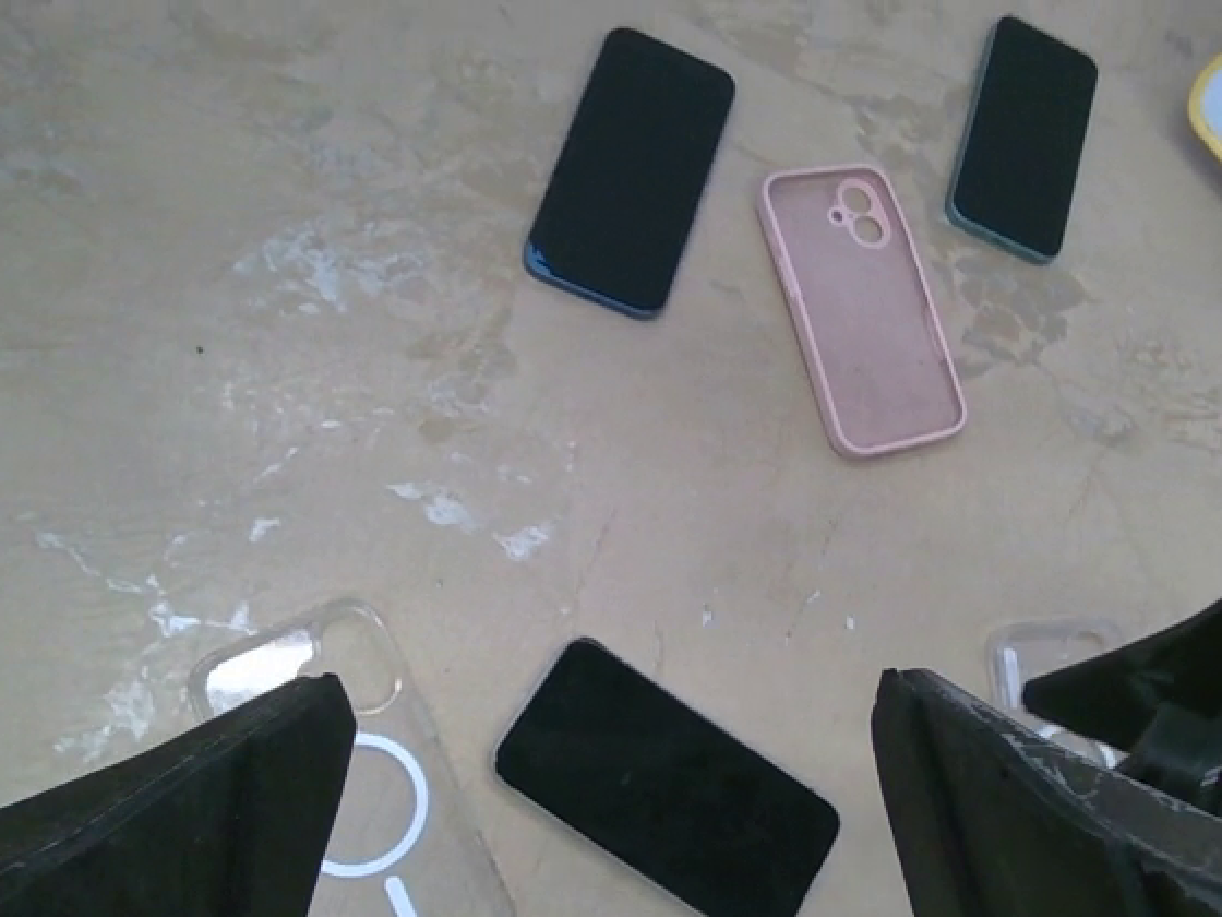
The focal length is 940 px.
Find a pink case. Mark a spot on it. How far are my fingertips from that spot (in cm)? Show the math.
Where the fingertips would meet: at (615, 692), depth ≈ 14.8 cm
Pink case: at (865, 317), depth ≈ 47.6 cm
Forward = object depth - fingertip depth = 47.6 - 14.8 = 32.8 cm
Right of the fingertips ≈ 11.0 cm
Down from the fingertips ≈ -13.4 cm
Total distance = √(forward² + right² + down²) = √(32.8² + 11.0² + (-13.4)²) = 37.1 cm
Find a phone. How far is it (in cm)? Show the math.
Pixel: (653, 784)
Edges: (532, 699), (807, 889)
Apparent size = √((807 - 532)² + (889 - 699)²) = 334 px
Actual size ≈ 14.3 cm
Depth = focal length × actual size / apparent size = 940 × 14.3 / 334 = 40.2 cm
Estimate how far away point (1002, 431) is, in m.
0.489
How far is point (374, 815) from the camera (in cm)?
36.7
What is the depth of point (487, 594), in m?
0.397
